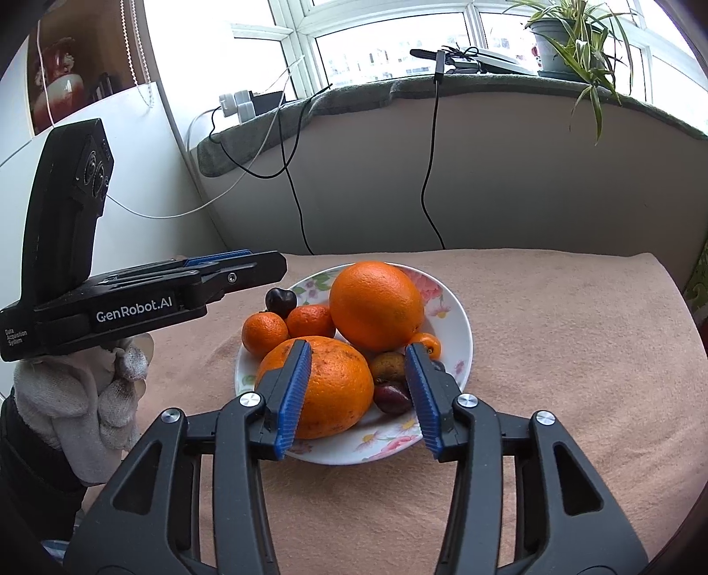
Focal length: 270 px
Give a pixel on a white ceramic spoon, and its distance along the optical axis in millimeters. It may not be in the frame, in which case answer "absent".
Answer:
absent
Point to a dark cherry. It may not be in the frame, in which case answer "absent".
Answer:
(279,300)
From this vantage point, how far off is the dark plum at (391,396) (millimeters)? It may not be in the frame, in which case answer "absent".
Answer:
~151mm.
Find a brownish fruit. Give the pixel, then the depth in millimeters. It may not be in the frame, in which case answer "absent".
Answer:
(387,366), 172mm
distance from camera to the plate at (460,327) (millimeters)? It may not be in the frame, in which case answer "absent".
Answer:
~178mm.
